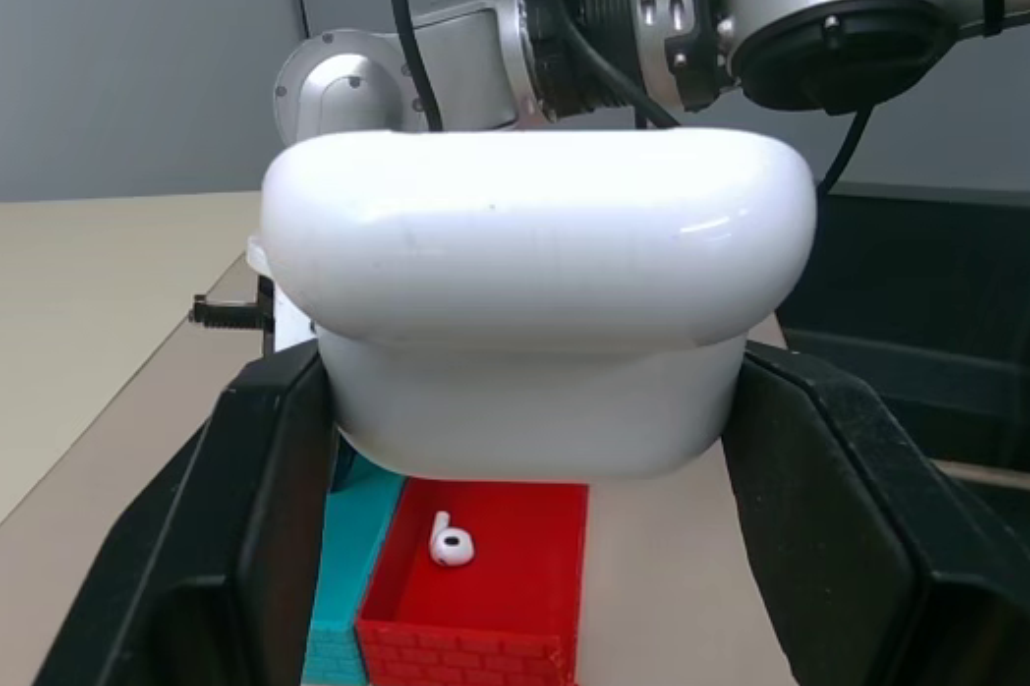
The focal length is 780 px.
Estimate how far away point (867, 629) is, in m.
0.064
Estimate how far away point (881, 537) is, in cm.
6.2
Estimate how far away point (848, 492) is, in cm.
6.7
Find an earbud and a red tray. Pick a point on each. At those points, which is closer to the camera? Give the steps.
Earbud: pixel (451, 543), depth: about 29.9 cm
Red tray: pixel (512, 655), depth: about 23.7 cm
Compare the depths: 23.7 < 29.9
Answer: red tray
